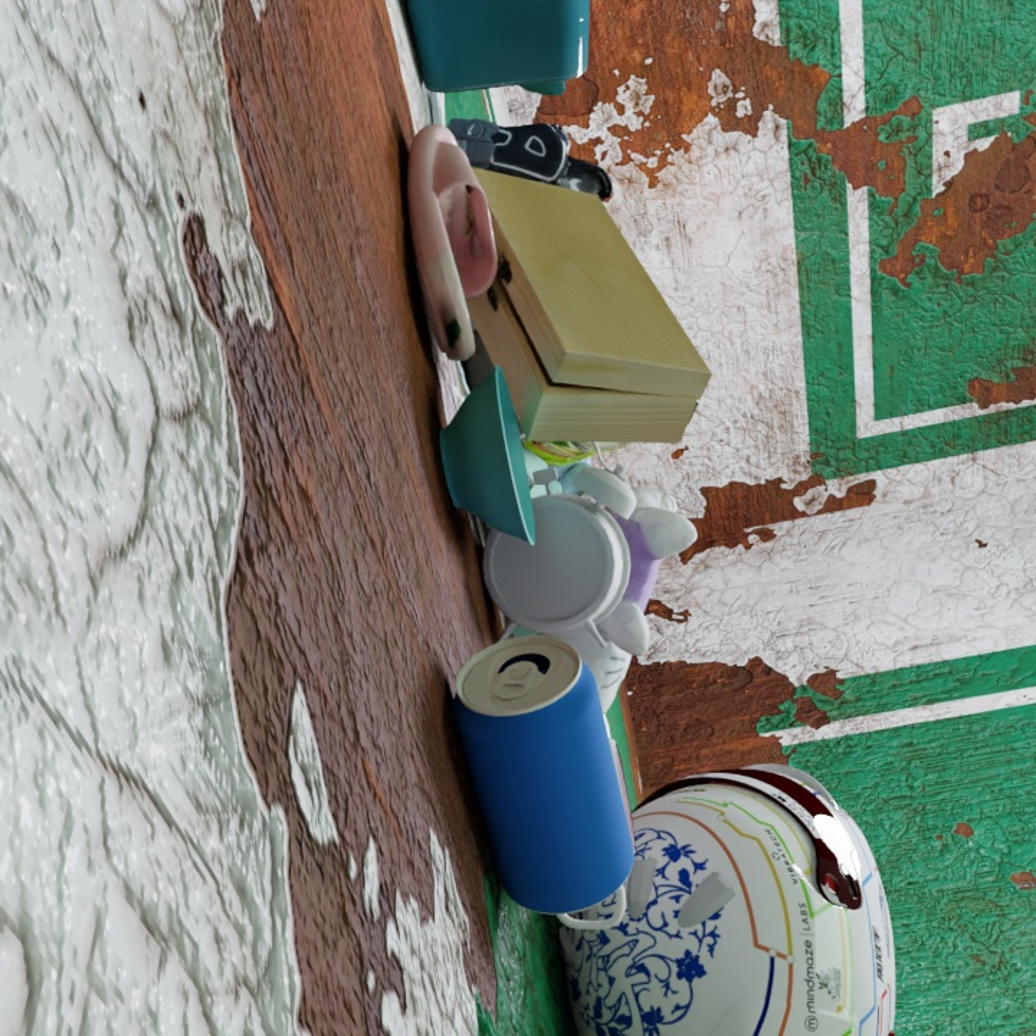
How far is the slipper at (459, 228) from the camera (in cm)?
93.8
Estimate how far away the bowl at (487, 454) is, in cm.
87.6
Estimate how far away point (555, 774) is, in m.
0.69
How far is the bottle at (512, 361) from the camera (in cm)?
108.5
